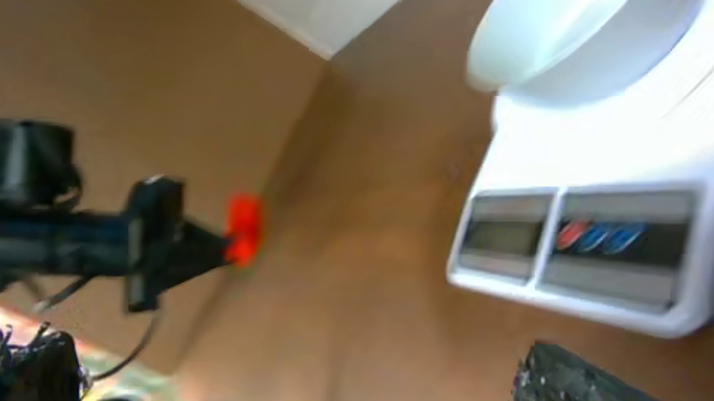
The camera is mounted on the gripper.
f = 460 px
How far ahead of your fingertips is the scale seen at (596, 229), counting only the way the gripper faces, in centimeters? Just the number.

13.0

Left or right of the gripper: the scale seen at (596, 229)?

right

